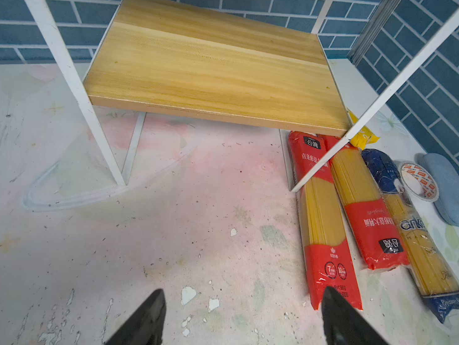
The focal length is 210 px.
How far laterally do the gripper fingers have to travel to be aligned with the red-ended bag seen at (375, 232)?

Just about 218 millimeters to the right.

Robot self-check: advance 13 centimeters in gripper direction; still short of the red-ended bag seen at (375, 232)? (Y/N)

Y

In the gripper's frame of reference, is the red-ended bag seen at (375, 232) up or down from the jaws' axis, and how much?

It's 152 millimeters down in the gripper's frame.

